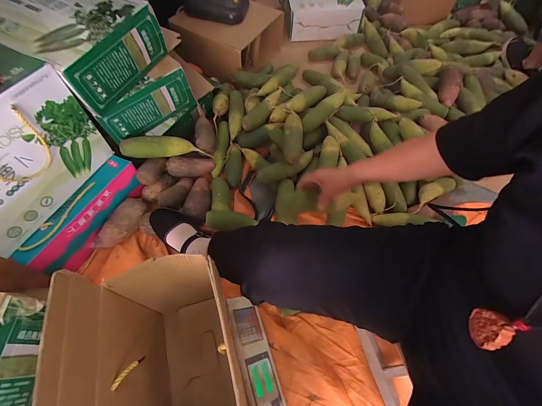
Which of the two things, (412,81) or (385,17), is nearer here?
(412,81)

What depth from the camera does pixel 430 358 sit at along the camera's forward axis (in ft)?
1.100

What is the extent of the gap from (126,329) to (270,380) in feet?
1.161

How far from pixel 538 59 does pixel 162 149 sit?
1606 millimetres

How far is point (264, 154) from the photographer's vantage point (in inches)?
38.24

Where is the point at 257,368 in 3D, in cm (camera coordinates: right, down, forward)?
(-2.9, 36.5, 56.7)

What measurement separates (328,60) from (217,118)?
737mm

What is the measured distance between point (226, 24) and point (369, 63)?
71.0 centimetres

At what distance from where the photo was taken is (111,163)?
727 mm

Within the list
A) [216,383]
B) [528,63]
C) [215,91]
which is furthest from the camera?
[528,63]

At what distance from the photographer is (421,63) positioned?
1.046m

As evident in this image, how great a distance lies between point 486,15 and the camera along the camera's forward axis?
1503 millimetres

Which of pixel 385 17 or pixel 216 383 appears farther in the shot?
pixel 385 17

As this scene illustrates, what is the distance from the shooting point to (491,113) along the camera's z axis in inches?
12.09

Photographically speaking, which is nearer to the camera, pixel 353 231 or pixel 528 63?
pixel 353 231

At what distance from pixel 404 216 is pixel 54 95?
941mm

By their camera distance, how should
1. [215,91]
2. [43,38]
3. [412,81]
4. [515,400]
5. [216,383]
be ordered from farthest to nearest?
[412,81] > [215,91] > [43,38] > [216,383] > [515,400]

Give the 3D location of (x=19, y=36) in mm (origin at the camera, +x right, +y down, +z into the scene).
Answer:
(-559, -370, 574)

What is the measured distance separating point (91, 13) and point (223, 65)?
55.7 centimetres

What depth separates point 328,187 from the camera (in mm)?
555

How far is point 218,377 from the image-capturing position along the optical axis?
516 millimetres

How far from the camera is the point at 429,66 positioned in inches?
40.52

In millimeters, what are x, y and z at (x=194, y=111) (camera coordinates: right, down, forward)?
(-260, -308, 872)
